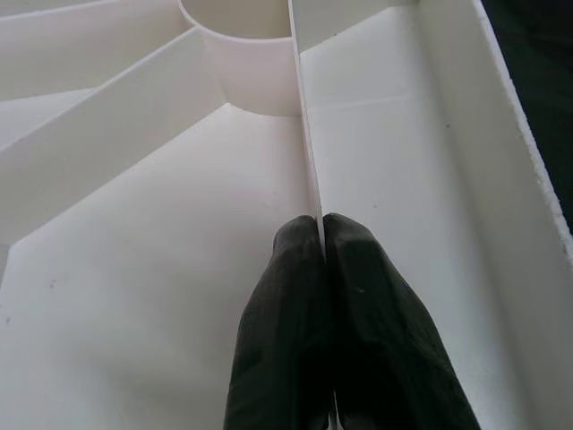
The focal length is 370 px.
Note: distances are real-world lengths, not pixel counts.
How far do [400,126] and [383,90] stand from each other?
24 millimetres

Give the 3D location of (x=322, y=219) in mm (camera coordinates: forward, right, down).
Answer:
(89, 8, 2)

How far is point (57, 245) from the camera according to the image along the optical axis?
0.166 meters

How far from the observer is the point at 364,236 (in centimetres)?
7.8

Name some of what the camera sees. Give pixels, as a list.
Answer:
- thin rib (303, 117)

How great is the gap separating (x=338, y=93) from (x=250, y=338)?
13.7 cm

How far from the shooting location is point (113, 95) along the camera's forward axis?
0.490 feet

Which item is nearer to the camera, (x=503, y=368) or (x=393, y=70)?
(x=503, y=368)

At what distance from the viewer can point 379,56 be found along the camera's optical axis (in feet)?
0.588

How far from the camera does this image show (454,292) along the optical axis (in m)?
0.126

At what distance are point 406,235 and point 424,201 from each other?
1.7 centimetres

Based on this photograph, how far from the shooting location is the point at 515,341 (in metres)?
0.109

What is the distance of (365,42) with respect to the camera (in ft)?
0.601

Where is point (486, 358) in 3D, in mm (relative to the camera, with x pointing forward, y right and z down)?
(115, 62, 46)

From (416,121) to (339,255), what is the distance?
0.110m

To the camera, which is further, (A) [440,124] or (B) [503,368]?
(A) [440,124]

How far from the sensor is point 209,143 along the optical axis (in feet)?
0.553

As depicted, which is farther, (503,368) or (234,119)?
(234,119)
